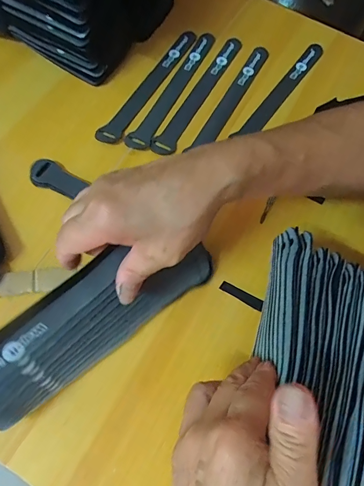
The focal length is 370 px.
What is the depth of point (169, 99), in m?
0.411
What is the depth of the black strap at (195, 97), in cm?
41.7
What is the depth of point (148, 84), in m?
0.411
